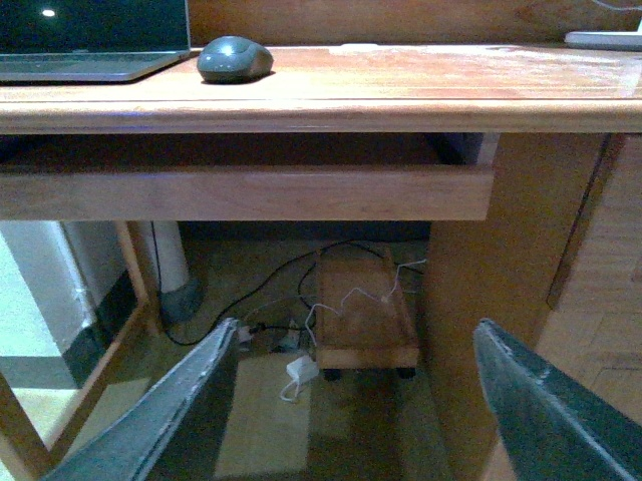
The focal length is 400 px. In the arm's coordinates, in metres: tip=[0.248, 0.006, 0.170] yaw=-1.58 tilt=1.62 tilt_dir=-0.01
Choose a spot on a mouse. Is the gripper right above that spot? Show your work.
Mouse: at (236, 59)
Where the gripper would land: (352, 334)
Gap right in the image ≈ -0.088 m
Gap up in the image ≈ 0.338 m
Image right, in the arm's axes = (cos(yaw), sin(yaw)) = (cos(-1.58), sin(-1.58)) = (-0.009, -1.000)
Image up, in the arm's axes = (-sin(yaw), cos(yaw)) = (1.000, -0.009)
Move = gap right × image right + gap up × image up = -0.088 × (-0.009, -1.000) + 0.338 × (1.000, -0.009) = (0.339, 0.085) m
New position = tip + move = (0.248, 0.006) + (0.339, 0.085) = (0.587, 0.091) m
Distance to move = √(0.339² + 0.085²) = 0.349 m
Lined up (within 0.02 m)? 0.349 ≥ 0.02, so no
